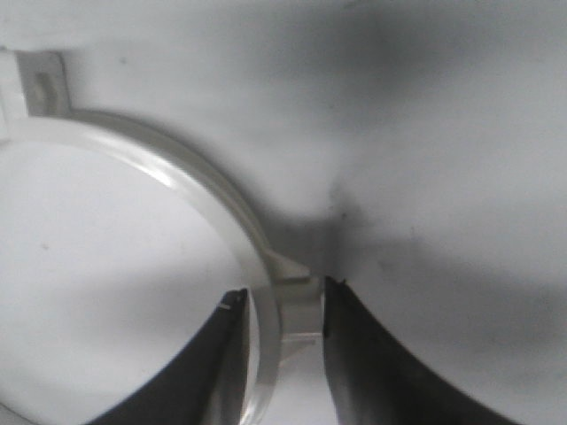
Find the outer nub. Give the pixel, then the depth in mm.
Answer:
(297, 274), 130 mm

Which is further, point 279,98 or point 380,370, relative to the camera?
point 279,98

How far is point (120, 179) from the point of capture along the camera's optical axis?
13.3 centimetres

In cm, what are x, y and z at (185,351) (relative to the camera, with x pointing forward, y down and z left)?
(8.3, 2.8, 1.8)

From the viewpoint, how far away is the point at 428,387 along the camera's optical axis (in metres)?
0.069

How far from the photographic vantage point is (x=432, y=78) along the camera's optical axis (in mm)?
124

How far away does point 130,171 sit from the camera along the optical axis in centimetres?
13.2

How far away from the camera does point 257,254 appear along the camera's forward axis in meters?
0.124

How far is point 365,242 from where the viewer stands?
0.445 ft

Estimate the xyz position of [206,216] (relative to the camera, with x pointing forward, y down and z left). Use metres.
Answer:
(0.123, 0.004, 0.021)

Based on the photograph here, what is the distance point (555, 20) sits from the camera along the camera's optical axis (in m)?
0.119

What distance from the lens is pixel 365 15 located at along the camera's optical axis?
12.0 cm

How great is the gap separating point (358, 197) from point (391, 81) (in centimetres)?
3.5

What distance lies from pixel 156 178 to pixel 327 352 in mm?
66

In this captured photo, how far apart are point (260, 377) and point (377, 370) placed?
7.0cm

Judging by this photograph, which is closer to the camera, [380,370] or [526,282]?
[380,370]

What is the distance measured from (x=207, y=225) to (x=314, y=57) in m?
0.059
